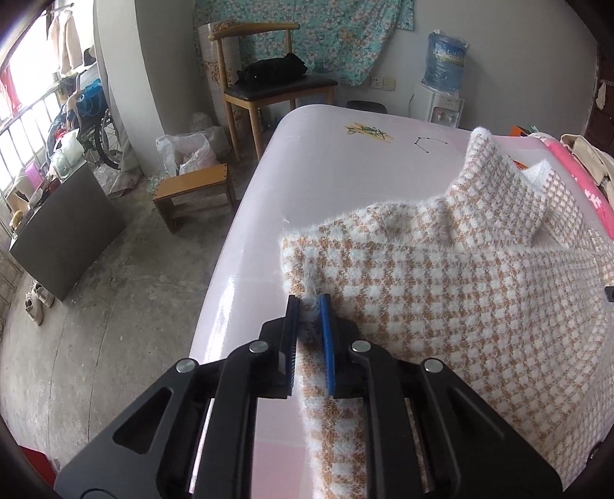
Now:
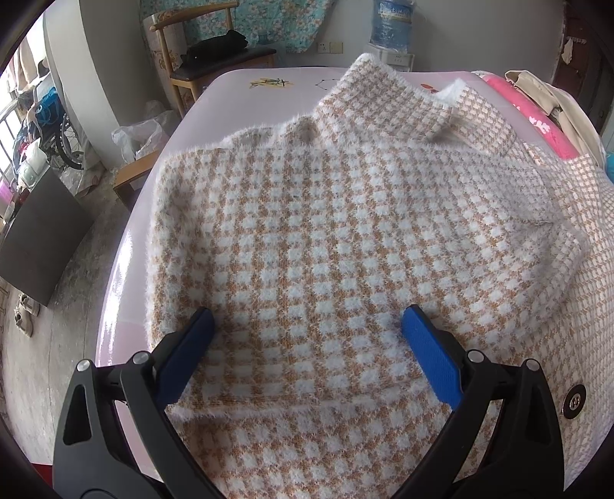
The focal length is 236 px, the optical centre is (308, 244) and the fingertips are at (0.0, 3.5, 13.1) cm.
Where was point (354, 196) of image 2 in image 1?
[496, 310]
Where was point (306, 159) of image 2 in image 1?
[458, 267]
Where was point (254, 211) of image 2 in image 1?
[420, 330]
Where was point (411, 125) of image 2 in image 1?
[522, 221]
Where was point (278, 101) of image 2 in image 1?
[382, 157]
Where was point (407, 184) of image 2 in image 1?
[529, 295]
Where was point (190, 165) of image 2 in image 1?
[334, 259]
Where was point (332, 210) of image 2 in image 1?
[482, 327]
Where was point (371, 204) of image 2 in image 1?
[508, 319]
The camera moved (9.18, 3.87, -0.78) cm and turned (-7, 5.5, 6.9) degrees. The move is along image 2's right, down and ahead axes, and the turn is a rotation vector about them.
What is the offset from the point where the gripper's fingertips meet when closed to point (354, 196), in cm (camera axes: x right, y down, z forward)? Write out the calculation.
Same point in image 1: (496, 310)
Lens distortion: too large to triangulate
Estimated depth ≈ 14.0 cm
Right of the camera = (x - centre x) · depth / focal length = (354 - 308) · 14.0 / 236 = 2.7 cm
Down from the camera = (y - centre y) · depth / focal length = (196 - 244) · 14.0 / 236 = -2.8 cm
Offset = (right, down, depth) - fingertips = (2.7, -2.8, 14.0) - (0.0, 3.5, 13.1) = (2.7, -6.3, 0.9) cm
Between the fingers? no
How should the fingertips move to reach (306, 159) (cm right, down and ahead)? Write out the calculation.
Same point in image 1: (458, 267)
Lens distortion: too large to triangulate
Estimated depth ≈ 15.5 cm
Right of the camera ≈ -0.2 cm
Down from the camera ≈ -5.9 cm
Offset = (right, down, depth) - fingertips = (-0.2, -5.9, 15.5) - (0.0, 3.5, 13.1) = (-0.2, -9.4, 2.4) cm
Between the fingers? no
